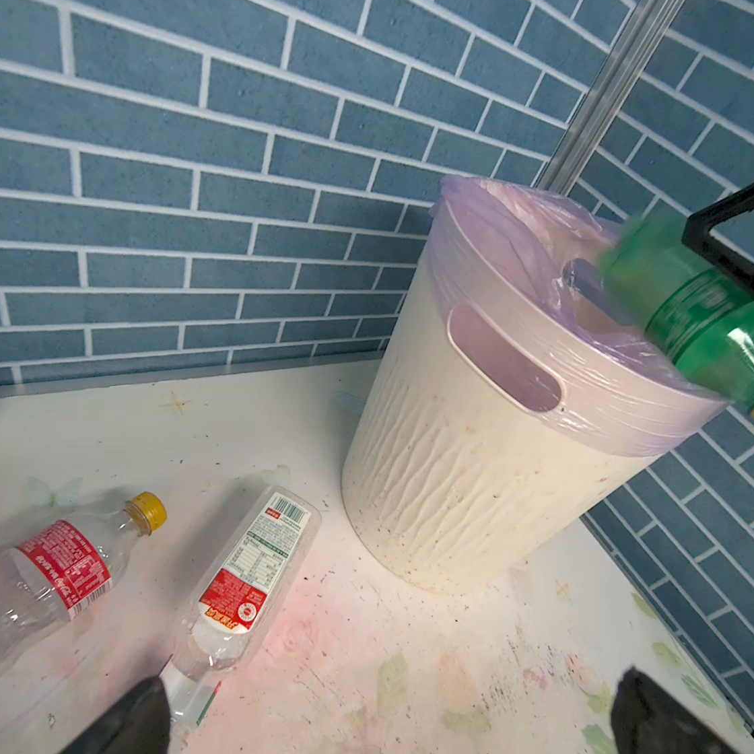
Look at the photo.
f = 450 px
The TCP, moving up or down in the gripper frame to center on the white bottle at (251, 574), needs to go 17.0 centimetres down.
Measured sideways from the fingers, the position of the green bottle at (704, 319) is 17.1 centimetres to the right.
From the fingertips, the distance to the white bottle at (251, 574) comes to 28.6 centimetres.
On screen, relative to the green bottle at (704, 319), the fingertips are lower.
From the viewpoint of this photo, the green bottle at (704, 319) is 24.6 centimetres away.
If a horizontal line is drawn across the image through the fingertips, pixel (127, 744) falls below it.
